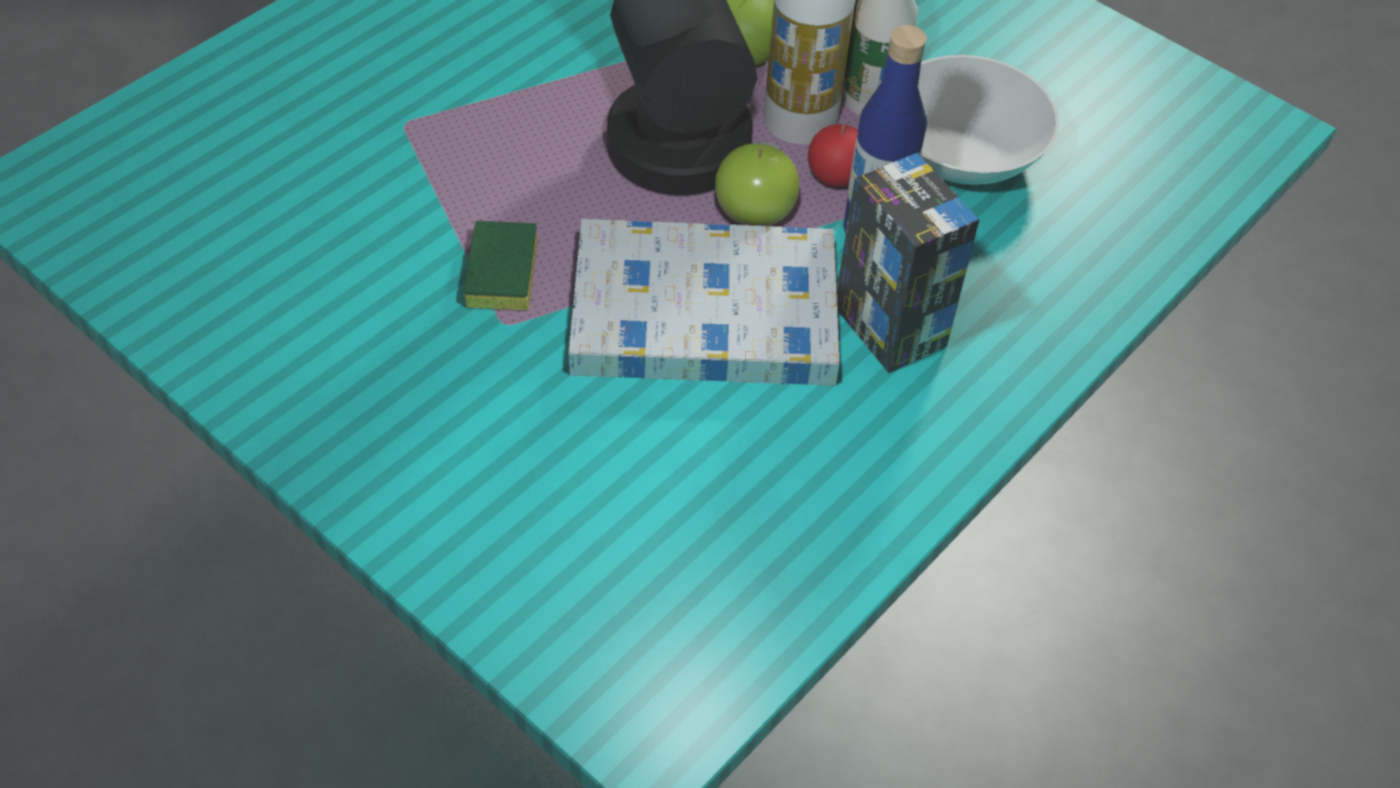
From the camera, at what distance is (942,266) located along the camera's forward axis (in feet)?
4.206

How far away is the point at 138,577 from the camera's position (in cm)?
220.9

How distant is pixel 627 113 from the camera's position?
151.2 cm

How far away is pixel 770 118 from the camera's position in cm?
154.1

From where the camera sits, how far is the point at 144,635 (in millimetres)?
2153

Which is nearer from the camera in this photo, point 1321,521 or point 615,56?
point 615,56

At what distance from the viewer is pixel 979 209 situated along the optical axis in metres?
1.498

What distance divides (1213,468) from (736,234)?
1265 millimetres

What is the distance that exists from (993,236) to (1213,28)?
1.829 m

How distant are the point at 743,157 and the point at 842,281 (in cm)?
15.6

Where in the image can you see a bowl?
(983,119)

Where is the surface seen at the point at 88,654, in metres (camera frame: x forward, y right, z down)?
(2.132, -0.847, 0.361)

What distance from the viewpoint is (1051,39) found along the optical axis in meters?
1.658

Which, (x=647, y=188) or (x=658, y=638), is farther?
(x=647, y=188)

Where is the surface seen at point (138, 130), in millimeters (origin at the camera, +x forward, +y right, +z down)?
(1523, -556, -261)

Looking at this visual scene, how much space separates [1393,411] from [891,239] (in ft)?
5.082

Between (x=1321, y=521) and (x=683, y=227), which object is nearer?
(x=683, y=227)

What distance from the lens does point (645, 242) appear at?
4.633 feet

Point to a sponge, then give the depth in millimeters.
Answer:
(501,265), 1398 millimeters
